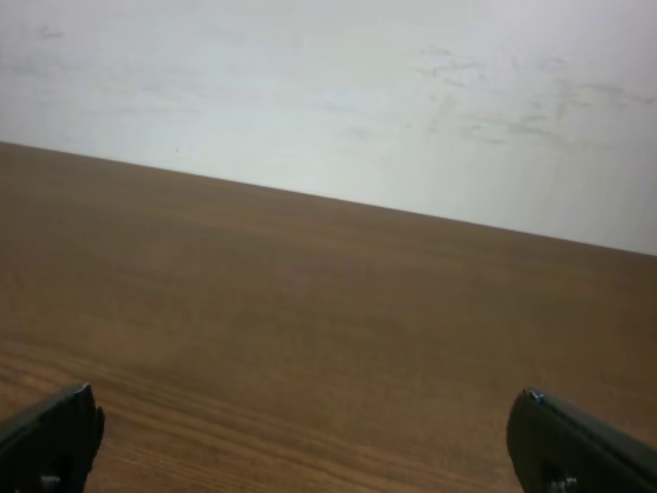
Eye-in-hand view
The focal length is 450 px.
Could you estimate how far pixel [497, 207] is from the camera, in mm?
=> about 613 mm
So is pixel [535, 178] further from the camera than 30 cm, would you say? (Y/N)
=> Y
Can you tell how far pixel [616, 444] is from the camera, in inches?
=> about 2.7 in
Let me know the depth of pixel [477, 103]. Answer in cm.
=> about 55.8 cm
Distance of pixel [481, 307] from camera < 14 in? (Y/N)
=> N
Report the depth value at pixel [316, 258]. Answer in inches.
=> about 19.4 in
